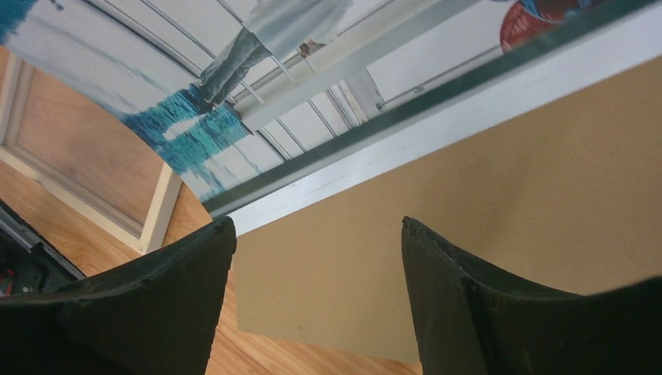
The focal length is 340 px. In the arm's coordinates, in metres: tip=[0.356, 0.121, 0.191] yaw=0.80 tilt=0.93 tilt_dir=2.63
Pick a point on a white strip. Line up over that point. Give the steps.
White strip: pixel (624, 44)
Going straight down, the gripper lands at: (378, 207)
Error right in the image ≈ 0.161 m
Error up in the image ≈ 0.105 m
Image right, in the arm's axes = (cos(yaw), sin(yaw)) = (cos(0.80), sin(0.80)) = (0.697, 0.717)
Image up, in the arm's axes = (-sin(yaw), cos(yaw)) = (-0.717, 0.697)
Move = error right × image right + error up × image up = 0.161 × (0.697, 0.717) + 0.105 × (-0.717, 0.697) = (0.037, 0.189) m
Goal = tip + move = (0.356, 0.121) + (0.037, 0.189) = (0.393, 0.310) m
Length of the move = √(0.037² + 0.189²) = 0.193 m
Lined up to begin with (within 0.02 m)? 0.193 ≥ 0.02, so no
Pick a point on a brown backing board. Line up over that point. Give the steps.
Brown backing board: pixel (539, 193)
Going straight down, the gripper lands at: (378, 207)
Error right in the image ≈ 0.116 m
Error up in the image ≈ 0.012 m
Image right, in the arm's axes = (cos(yaw), sin(yaw)) = (cos(0.80), sin(0.80)) = (0.697, 0.717)
Image up, in the arm's axes = (-sin(yaw), cos(yaw)) = (-0.717, 0.697)
Move = error right × image right + error up × image up = 0.116 × (0.697, 0.717) + 0.012 × (-0.717, 0.697) = (0.072, 0.092) m
Goal = tip + move = (0.356, 0.121) + (0.072, 0.092) = (0.428, 0.213) m
Length of the move = √(0.072² + 0.092²) = 0.117 m
Lined up to begin with (within 0.02 m)? 0.117 ≥ 0.02, so no
